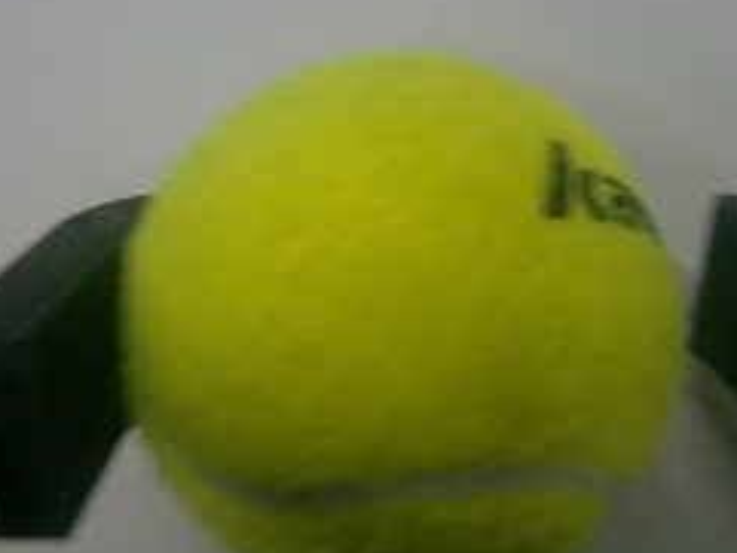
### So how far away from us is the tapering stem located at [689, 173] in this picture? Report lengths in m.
I can't answer that: there isn't a tapering stem in the photo.

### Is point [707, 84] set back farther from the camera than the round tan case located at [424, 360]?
The camera can't see the round tan case from here.

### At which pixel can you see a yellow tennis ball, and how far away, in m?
[402, 325], 0.049 m

